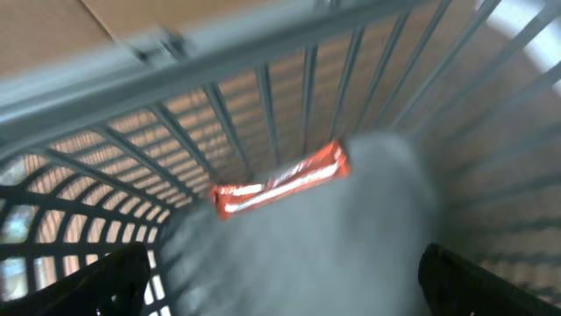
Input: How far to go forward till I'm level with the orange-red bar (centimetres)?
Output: 25.3
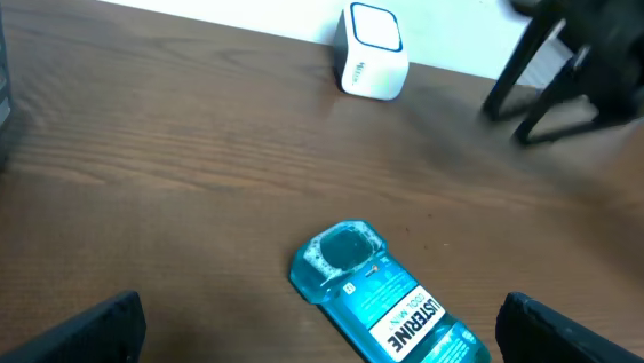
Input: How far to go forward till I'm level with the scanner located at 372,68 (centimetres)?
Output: 42.2
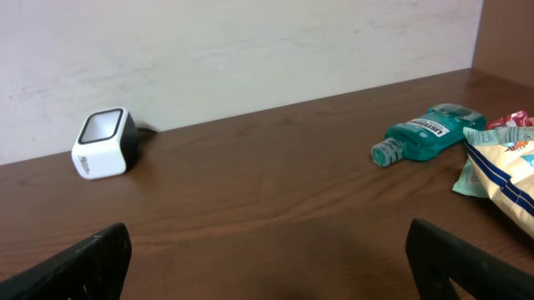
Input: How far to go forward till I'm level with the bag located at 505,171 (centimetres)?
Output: 13.7
